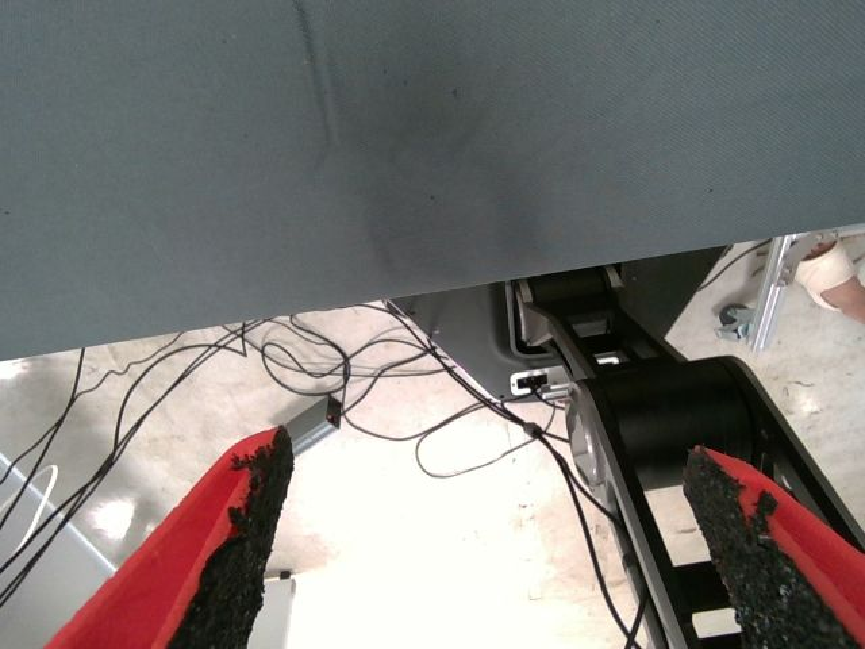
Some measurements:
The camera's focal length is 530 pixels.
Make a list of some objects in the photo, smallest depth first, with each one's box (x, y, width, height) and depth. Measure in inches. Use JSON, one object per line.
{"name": "dark gray fabric panel", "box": [0, 0, 865, 357], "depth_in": 7.4}
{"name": "black metal frame", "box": [522, 268, 343, 381], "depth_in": 20.0}
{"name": "black plastic panel", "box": [393, 283, 165, 115], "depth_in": 36.5}
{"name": "silver metal post", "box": [749, 234, 48, 118], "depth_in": 44.3}

